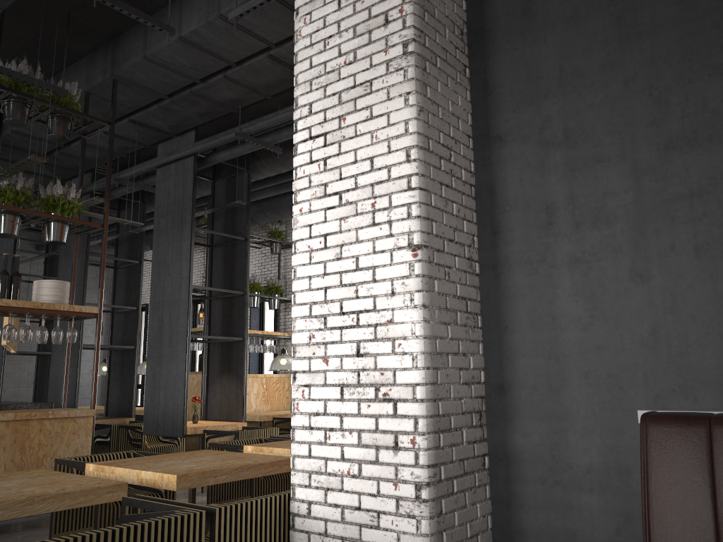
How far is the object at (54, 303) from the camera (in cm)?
619.9
